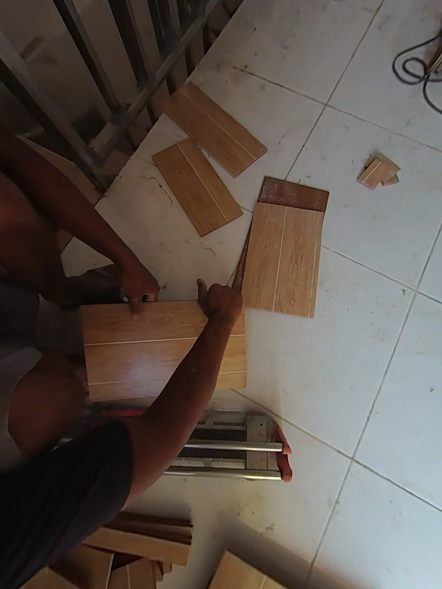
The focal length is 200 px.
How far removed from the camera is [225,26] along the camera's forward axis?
0.792m

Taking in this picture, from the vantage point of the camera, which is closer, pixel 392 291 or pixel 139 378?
pixel 139 378

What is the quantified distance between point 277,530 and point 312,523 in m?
0.089

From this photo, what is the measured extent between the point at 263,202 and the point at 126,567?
3.278ft

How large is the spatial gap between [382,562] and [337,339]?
0.527 meters

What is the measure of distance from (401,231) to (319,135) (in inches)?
17.13

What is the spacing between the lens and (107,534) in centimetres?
44.8

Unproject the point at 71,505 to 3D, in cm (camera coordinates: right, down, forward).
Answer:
(-13.2, 18.7, 17.4)

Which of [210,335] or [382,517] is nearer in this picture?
[210,335]

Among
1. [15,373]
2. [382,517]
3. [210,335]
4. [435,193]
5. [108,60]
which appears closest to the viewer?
[15,373]

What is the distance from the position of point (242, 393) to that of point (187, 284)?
0.346m

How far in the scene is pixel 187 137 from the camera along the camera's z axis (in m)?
0.691

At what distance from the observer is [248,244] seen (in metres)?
0.603

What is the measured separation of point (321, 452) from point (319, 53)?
1.432m

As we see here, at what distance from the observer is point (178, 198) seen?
2.133 feet

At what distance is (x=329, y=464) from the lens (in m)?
0.512

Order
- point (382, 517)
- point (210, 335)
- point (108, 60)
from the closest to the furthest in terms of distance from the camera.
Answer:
1. point (210, 335)
2. point (382, 517)
3. point (108, 60)

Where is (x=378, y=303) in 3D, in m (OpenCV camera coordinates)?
(0.469, 0.027, 0.586)

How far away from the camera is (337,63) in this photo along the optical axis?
78.0 cm

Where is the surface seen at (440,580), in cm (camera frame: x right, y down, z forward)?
(52.9, 68.9, 47.4)

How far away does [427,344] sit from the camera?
1.853 ft

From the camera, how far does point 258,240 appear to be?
1.969 feet
